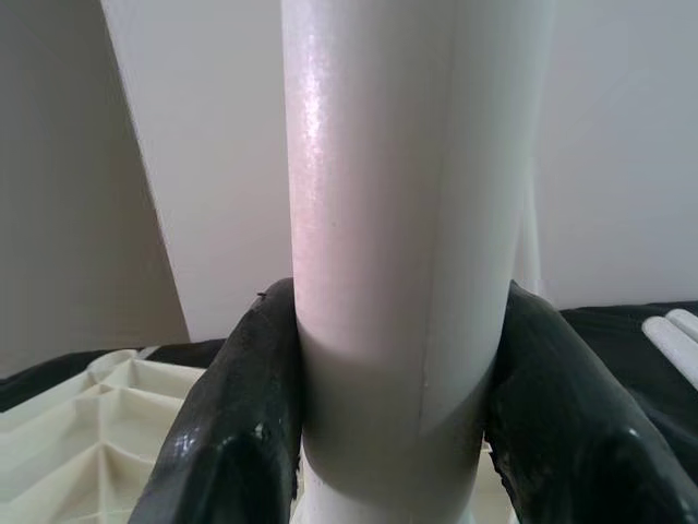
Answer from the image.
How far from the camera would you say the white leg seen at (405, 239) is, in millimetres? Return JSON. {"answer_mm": 59}
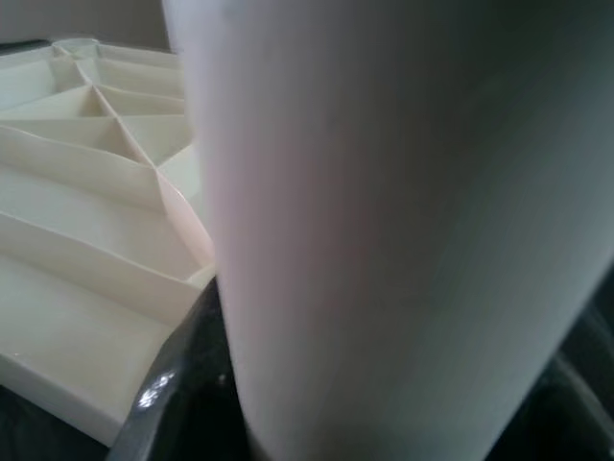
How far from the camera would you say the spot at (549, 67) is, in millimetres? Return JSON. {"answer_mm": 39}
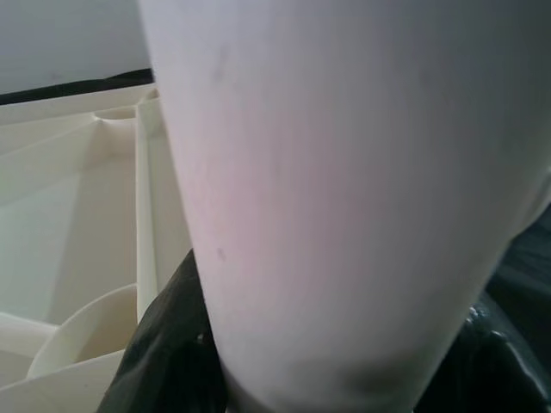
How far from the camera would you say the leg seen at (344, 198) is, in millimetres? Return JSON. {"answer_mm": 47}
